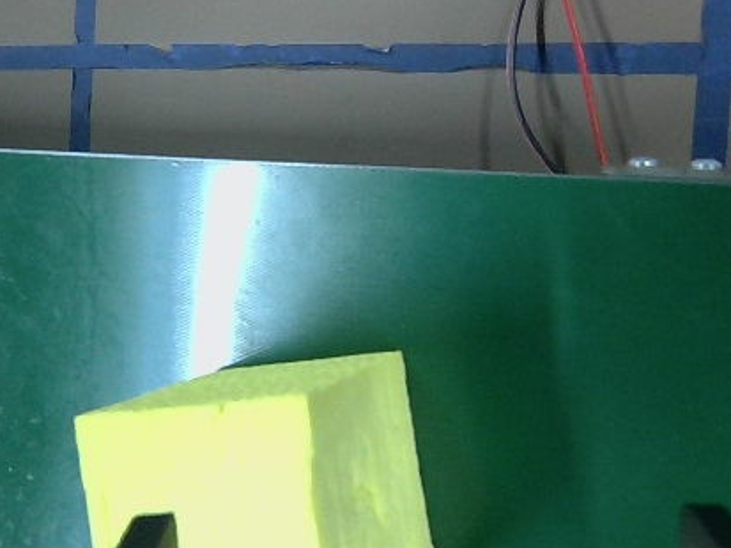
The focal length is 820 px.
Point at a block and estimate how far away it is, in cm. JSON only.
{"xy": [282, 465], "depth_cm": 16.8}
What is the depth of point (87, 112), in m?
0.340
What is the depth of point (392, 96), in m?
0.290
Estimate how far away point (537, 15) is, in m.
0.270
